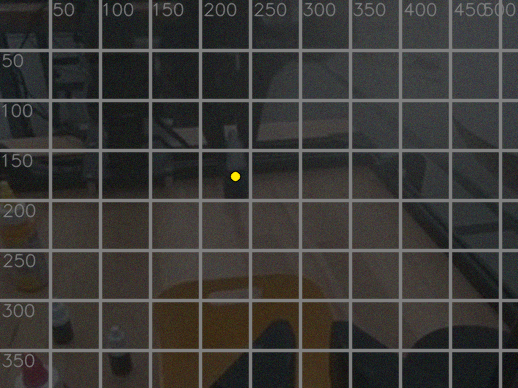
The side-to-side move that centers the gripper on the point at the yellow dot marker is three centimetres to the left.
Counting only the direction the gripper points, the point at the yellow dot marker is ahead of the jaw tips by twenty-six centimetres.
